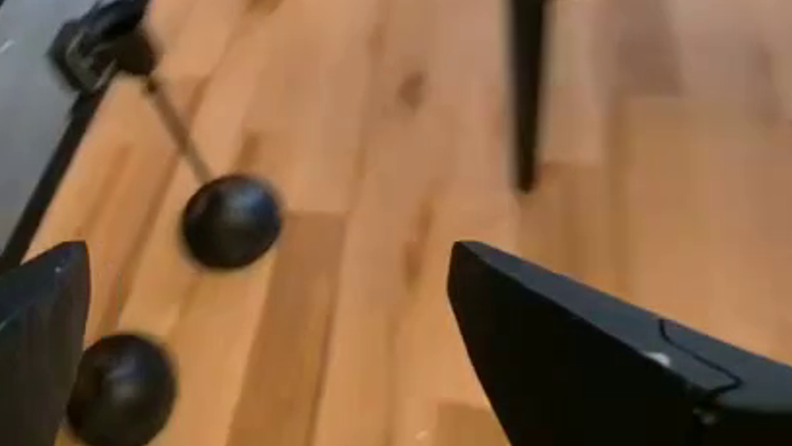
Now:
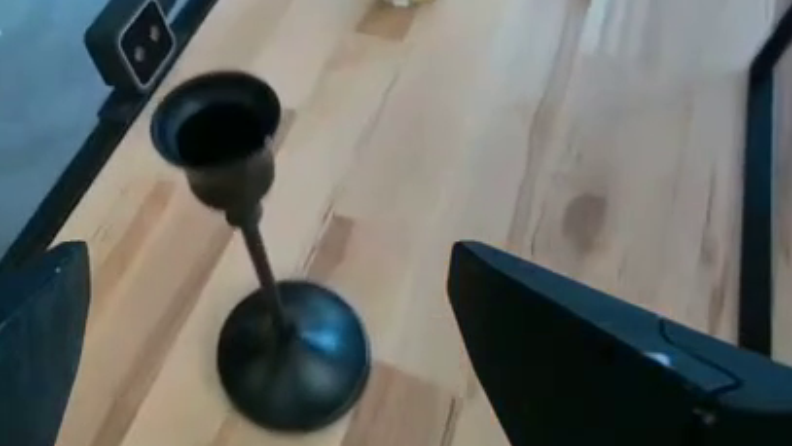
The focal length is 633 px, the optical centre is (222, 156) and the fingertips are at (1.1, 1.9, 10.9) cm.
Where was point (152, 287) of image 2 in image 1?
[127, 213]
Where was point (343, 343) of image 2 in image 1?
[262, 205]
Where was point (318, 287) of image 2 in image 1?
[241, 177]
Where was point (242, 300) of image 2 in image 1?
[191, 197]
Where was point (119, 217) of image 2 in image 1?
[94, 180]
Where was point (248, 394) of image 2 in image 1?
[205, 252]
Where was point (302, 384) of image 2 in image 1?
[240, 236]
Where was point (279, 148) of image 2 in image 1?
[200, 102]
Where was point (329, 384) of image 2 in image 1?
[257, 231]
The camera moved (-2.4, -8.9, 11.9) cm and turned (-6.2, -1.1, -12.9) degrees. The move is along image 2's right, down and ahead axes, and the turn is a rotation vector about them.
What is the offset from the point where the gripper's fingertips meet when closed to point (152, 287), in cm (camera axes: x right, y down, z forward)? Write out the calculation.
Match in image 1: (127, 213)
Lens distortion: small
Corrected for the turn = (127, 213) rotated by (6.2, 1.1, 12.9) degrees = (137, 124)
Disparity in y = 124 − 287 = -163 px
Pixels from centre = 124 − 156 = -32 px
Depth = (focal length × move down − pixels from centre × move ahead) / disparity = (633 × (-8.9) − (-32) × 11.9) / (-163) = (-5633.7 − (-380.8)) / (-163) = -5252.9 / (-163) = 32.2 cm
Right of the camera = (x − centre x) × depth / focal length = (152 − 222) × 32.2 / 633 = -3.6 cm
Down from the camera = (y − centre y) × depth / focal length = (287 − 156) × 32.2 / 633 = 6.7 cm
From the fingertips = (right, down, depth) − fingertips = (-3.6, 6.7, 32.2) − (1.1, 1.9, 10.9) = (-4.7, 4.8, 21.3) cm
Between the fingers? no
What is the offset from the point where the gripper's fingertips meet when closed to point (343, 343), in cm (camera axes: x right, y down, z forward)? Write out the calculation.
Match in image 1: (262, 205)
Lens distortion: small
Corrected for the turn = (262, 205) rotated by (6.2, 1.1, 12.9) degrees = (270, 146)
Disparity in y = 146 − 343 = -197 px
Pixels from centre = 146 − 156 = -10 px
Depth = (focal length × move down − pixels from centre × move ahead) / disparity = (633 × (-8.9) − (-10) × 11.9) / (-197) = (-5633.7 − (-119)) / (-197) = -5514.7 / (-197) = 28.0 cm
Right of the camera = (x − centre x) × depth / focal length = (343 − 222) × 28.0 / 633 = 5.4 cm
Down from the camera = (y − centre y) × depth / focal length = (343 − 156) × 28.0 / 633 = 8.3 cm
From the fingertips = (right, down, depth) − fingertips = (5.4, 8.3, 28.0) − (1.1, 1.9, 10.9) = (4.3, 6.4, 17.1) cm
Between the fingers? no
